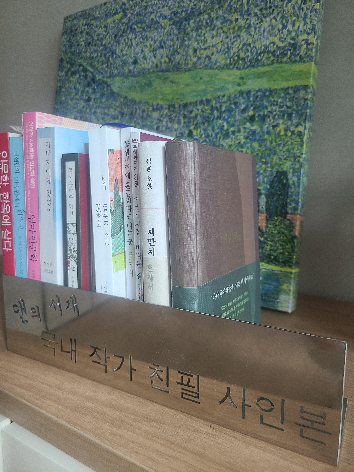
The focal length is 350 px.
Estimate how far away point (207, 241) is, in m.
0.297
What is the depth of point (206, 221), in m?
0.297
